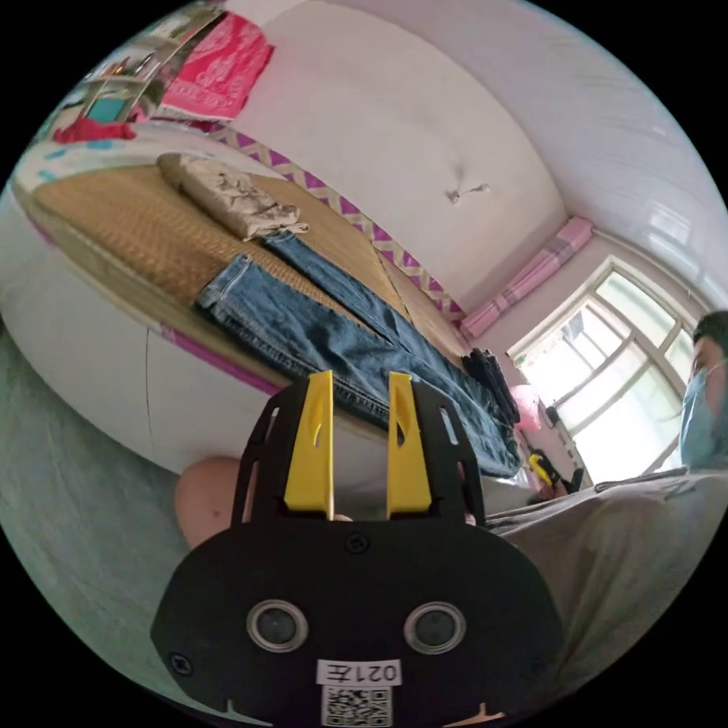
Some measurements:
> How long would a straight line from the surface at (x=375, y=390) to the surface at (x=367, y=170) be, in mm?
2728
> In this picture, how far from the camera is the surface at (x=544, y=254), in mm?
2366
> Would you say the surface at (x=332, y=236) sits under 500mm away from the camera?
no
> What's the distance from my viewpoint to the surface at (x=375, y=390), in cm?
38.4
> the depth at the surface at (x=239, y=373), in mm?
273
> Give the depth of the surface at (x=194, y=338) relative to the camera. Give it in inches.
9.4
